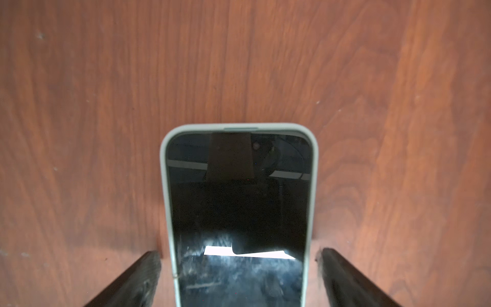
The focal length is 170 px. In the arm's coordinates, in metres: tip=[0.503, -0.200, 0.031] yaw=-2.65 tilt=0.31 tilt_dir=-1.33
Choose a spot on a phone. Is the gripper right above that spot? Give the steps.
Phone: at (238, 199)
Spot straight below the gripper: (241, 249)
Offset right in the image ≈ -0.001 m
Offset up in the image ≈ 0.029 m
Image right, in the arm's axes = (cos(yaw), sin(yaw)) = (cos(-2.65), sin(-2.65)) = (-0.882, -0.472)
Image up, in the arm's axes = (-sin(yaw), cos(yaw)) = (0.472, -0.882)
Move = offset right * image right + offset up * image up = -0.001 * (-0.882, -0.472) + 0.029 * (0.472, -0.882) = (0.015, -0.025) m
Goal = tip + move = (0.503, -0.200) + (0.015, -0.025) = (0.518, -0.225) m
Distance to move = sqrt(0.015^2 + (-0.025)^2) = 0.029 m
Lined up (within 0.02 m)? 0.029 >= 0.02, so no
